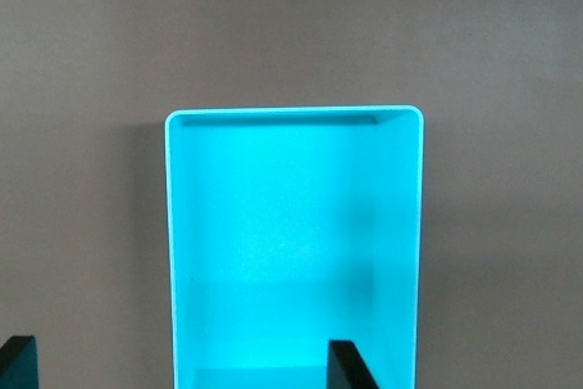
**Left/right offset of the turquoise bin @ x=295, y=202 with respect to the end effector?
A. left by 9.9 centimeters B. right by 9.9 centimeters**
B

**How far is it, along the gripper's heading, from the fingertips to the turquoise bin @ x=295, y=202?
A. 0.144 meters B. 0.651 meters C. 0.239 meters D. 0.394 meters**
D

